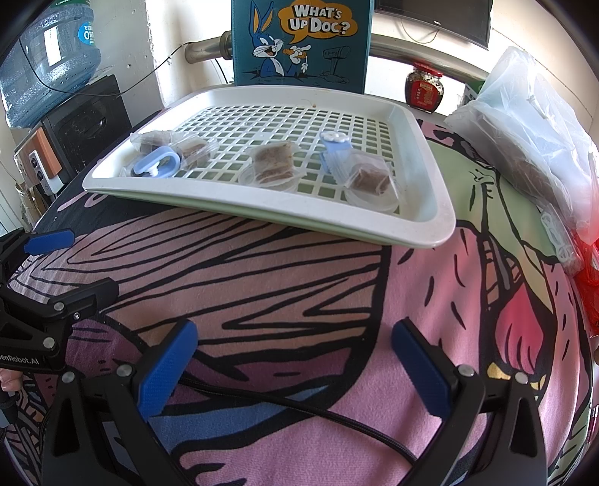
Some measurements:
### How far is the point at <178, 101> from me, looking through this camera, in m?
Approximately 0.403 m

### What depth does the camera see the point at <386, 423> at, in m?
Approximately 0.079 m

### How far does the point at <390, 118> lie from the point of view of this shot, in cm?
Approximately 25.5 cm

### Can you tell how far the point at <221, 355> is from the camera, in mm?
Approximately 101 mm

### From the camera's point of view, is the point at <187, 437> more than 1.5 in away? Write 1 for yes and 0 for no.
1

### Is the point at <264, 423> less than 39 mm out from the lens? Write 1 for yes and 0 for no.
0

